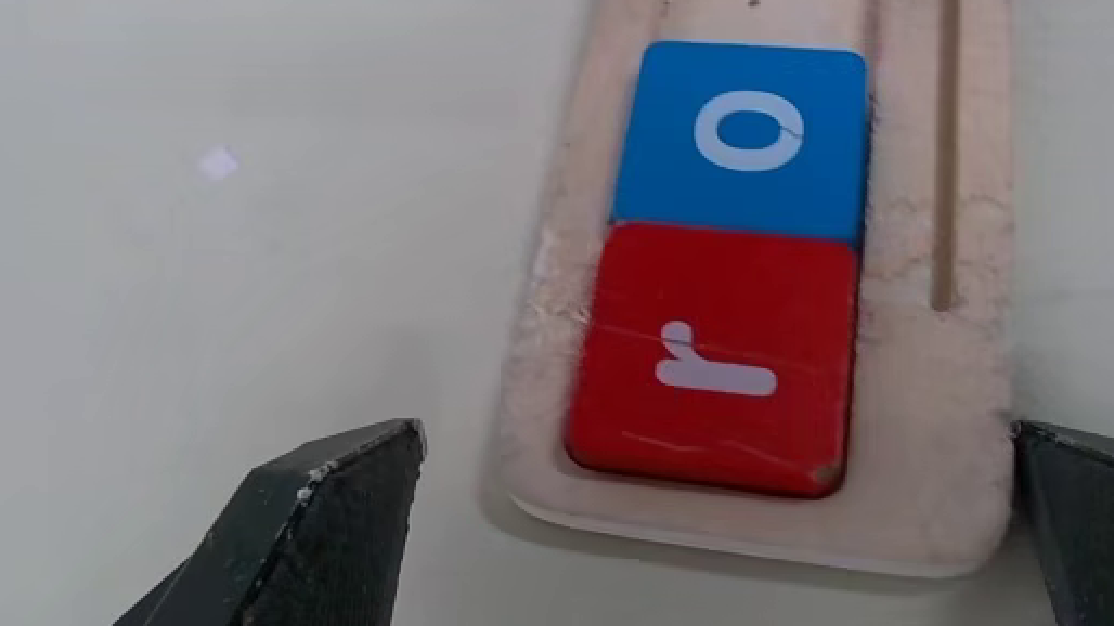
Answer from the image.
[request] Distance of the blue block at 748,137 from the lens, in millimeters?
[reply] About 110 mm.
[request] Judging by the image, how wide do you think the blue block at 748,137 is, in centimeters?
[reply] 3.1 cm
